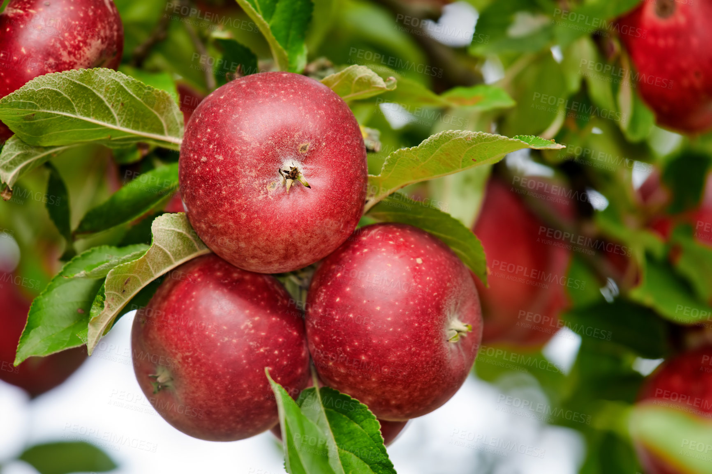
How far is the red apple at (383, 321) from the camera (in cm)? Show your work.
Edges: (393, 223), (393, 421)
Real size ≈ 7.5 cm
Size in pixels = 421 - 223 = 198 px
Focal length ≈ 3220 px
Depth = focal length · real size / size in pixels = 3220 · 7.5 / 198 = 122.0 cm
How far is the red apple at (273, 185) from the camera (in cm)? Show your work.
Edges: (273, 72), (273, 274)
Real size ≈ 7.5 cm
Size in pixels = 274 - 72 = 202 px
Depth = focal length · real size / size in pixels = 3220 · 7.5 / 202 = 119.6 cm
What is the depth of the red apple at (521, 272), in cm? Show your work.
Edges: (504, 180), (504, 346)
Real size ≈ 8.1 cm
Size in pixels = 346 - 180 = 166 px
Depth = focal length · real size / size in pixels = 3220 · 8.1 / 166 = 157.1 cm
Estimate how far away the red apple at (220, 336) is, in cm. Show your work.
Edges: (215, 255), (215, 440)
Real size ≈ 7.0 cm
Size in pixels = 440 - 255 = 185 px
Depth = focal length · real size / size in pixels = 3220 · 7.0 / 185 = 121.8 cm
